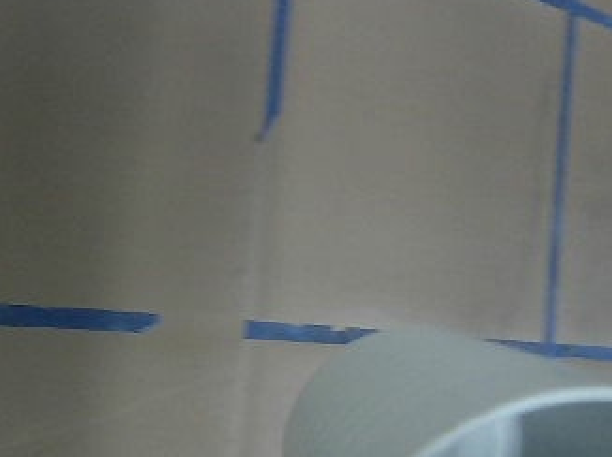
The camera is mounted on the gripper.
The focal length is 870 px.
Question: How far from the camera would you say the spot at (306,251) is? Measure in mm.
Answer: 483

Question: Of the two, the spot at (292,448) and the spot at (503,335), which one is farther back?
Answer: spot at (503,335)

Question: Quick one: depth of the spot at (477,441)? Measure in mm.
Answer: 215

